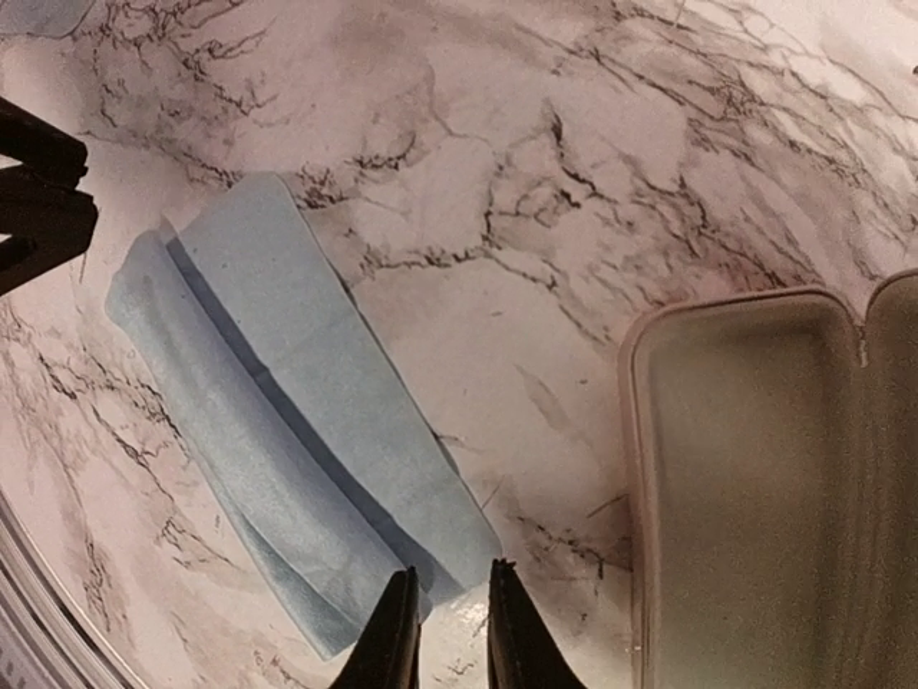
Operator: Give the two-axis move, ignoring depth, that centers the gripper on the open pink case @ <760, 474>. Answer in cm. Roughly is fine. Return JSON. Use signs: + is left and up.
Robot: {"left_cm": -8, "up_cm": 1}
